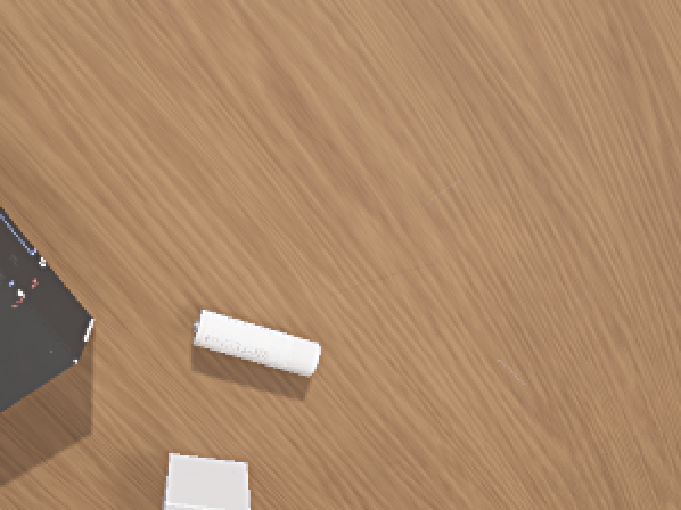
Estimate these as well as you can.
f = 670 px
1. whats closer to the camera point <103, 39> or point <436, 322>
point <103, 39>
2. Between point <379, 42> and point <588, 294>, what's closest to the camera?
point <379, 42>
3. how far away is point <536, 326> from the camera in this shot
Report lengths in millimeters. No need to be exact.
approx. 295 millimetres
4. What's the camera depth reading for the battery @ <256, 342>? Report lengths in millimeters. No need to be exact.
approx. 259 millimetres
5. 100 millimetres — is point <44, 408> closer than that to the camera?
no
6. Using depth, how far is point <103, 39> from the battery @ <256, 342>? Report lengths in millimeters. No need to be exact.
approx. 129 millimetres
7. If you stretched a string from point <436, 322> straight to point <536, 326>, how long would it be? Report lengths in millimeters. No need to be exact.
approx. 49 millimetres
